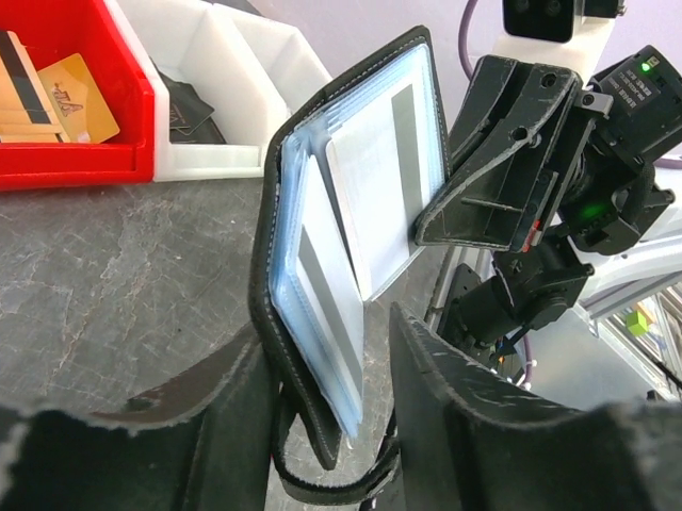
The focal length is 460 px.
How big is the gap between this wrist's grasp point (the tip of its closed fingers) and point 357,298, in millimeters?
42

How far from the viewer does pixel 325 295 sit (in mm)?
147

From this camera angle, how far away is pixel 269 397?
0.109 meters

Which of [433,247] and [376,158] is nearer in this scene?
[376,158]

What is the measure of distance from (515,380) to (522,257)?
6.79 inches

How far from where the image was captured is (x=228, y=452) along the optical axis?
0.234 ft

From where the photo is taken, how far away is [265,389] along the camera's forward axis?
0.105 m

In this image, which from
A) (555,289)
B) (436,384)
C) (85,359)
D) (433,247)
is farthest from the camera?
(433,247)

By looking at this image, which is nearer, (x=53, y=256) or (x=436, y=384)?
(x=436, y=384)

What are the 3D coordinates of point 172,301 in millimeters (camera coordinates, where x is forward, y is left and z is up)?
(337, 124, -34)

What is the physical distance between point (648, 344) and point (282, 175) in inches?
39.27

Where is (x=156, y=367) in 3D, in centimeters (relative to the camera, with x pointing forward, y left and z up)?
(30.3, 12.2, -7.4)

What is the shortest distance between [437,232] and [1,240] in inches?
10.64

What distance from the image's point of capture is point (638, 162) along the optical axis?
31.5 cm

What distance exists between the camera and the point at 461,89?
2.289 feet

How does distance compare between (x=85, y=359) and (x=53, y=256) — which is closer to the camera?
(x=85, y=359)

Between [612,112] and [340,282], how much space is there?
0.794ft

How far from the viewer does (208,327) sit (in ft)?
1.127

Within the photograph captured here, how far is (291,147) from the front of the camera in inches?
5.77

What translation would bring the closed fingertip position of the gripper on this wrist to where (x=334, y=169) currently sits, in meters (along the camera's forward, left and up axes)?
(0.013, 0.001, 0.049)

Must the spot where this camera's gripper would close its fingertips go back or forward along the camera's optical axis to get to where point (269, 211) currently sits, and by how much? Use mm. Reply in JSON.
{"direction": "back", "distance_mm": 22}

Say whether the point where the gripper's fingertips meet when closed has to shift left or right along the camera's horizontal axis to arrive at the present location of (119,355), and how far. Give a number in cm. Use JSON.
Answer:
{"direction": "left", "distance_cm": 14.0}

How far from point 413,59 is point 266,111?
277 mm

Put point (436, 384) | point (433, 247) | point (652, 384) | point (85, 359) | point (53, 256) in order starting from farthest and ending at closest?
1. point (652, 384)
2. point (433, 247)
3. point (53, 256)
4. point (85, 359)
5. point (436, 384)

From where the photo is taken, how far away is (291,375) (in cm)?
11.7

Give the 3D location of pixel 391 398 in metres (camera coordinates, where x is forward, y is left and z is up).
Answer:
(0.411, -0.045, -0.128)
